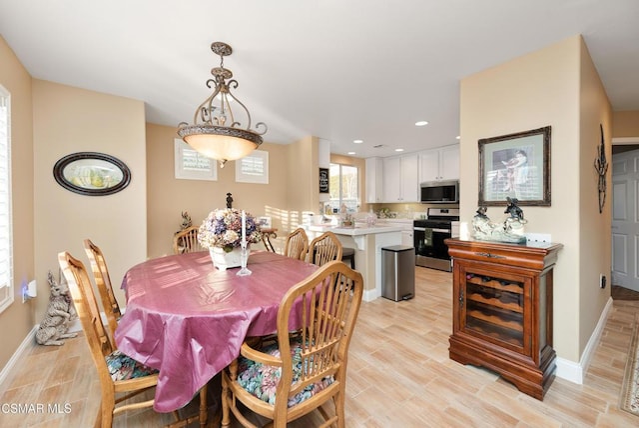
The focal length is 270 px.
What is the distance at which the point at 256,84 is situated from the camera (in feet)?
8.87

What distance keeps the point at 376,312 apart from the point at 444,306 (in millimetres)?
911

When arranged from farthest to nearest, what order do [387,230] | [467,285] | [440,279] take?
[440,279]
[387,230]
[467,285]

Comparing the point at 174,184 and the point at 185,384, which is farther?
the point at 174,184

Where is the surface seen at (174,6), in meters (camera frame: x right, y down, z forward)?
(-0.89, -1.27, 1.67)

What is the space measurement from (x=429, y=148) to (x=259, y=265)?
4833 mm

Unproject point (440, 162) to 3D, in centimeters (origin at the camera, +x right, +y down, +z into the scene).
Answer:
(248, -105, 561)

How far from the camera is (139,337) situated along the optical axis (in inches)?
49.6

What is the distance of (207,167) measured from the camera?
4402 mm

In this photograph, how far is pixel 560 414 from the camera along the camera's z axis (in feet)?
5.43

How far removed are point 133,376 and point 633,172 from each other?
612 centimetres

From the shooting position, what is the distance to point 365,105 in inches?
129

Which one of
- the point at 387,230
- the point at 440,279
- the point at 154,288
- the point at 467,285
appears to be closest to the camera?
the point at 154,288

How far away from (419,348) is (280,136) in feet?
12.1

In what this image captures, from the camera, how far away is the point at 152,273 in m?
1.96

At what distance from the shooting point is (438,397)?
181 cm

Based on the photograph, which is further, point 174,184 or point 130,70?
point 174,184

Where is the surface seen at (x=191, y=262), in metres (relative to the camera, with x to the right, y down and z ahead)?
(-1.09, 0.41, 2.32)

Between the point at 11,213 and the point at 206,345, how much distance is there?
2200mm

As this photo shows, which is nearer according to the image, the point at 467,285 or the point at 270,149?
the point at 467,285

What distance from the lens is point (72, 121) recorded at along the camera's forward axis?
2.77 metres

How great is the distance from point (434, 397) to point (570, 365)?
1.07 m

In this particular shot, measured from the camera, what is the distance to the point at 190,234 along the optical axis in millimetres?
3352
